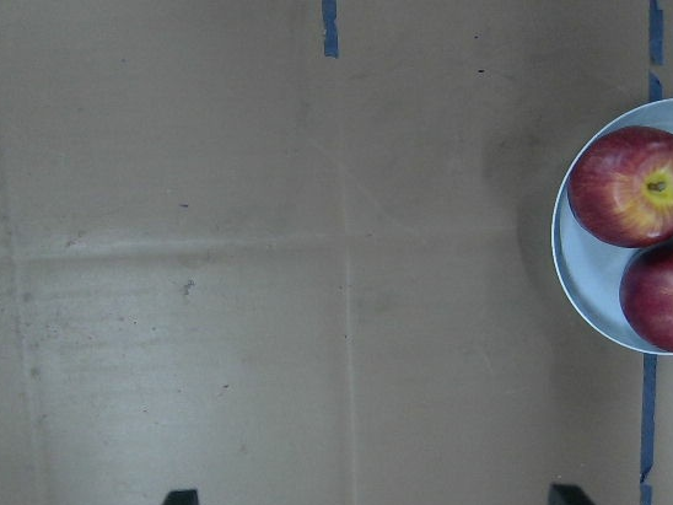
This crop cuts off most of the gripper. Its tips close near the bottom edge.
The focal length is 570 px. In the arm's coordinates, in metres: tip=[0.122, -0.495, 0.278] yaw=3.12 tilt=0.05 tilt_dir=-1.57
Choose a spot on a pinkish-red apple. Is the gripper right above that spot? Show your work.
Pinkish-red apple: pixel (637, 178)
Going straight down, the gripper lands at: (347, 352)
Error right in the image: about 0.180 m
Error up in the image: about 0.116 m
Image right, in the arm's axes = (cos(yaw), sin(yaw)) = (cos(3.12), sin(3.12)) = (-1.000, 0.022)
Image up, in the arm's axes = (-sin(yaw), cos(yaw)) = (-0.022, -1.000)
Move = error right * image right + error up * image up = 0.180 * (-1.000, 0.022) + 0.116 * (-0.022, -1.000) = (-0.183, -0.112) m
New position = tip + move = (0.122, -0.495) + (-0.183, -0.112) = (-0.061, -0.607) m
Length of the move = sqrt((-0.183)^2 + (-0.112)^2) = 0.215 m
Lined up (within 0.02 m)? 0.215 >= 0.02, so no
